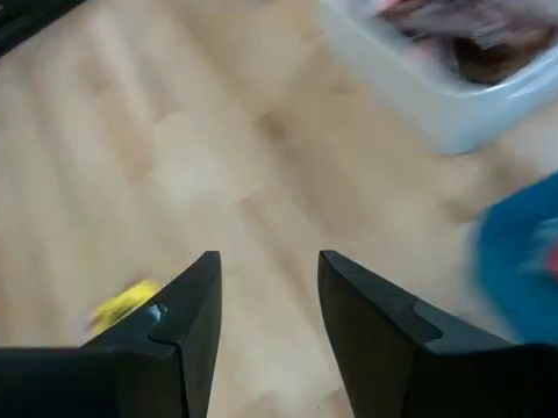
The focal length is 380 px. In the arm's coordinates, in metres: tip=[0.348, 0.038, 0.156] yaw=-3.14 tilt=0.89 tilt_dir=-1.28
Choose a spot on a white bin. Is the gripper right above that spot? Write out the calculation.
White bin: at (463, 112)
Going straight down, the gripper lands at: (342, 344)
Error right in the image ≈ 0.090 m
Error up in the image ≈ 0.120 m
Image right, in the arm's axes = (cos(yaw), sin(yaw)) = (cos(-3.14), sin(-3.14)) = (-1.000, -0.002)
Image up, in the arm's axes = (-sin(yaw), cos(yaw)) = (0.002, -1.000)
Move = error right · image right + error up · image up = 0.090 · (-1.000, -0.002) + 0.120 · (0.002, -1.000) = (-0.090, -0.120) m
New position = tip + move = (0.348, 0.038) + (-0.090, -0.120) = (0.258, -0.082) m
Length of the move = √((-0.090)² + (-0.120)²) = 0.150 m
Lined up (within 0.02 m)? 0.150 ≥ 0.02, so no
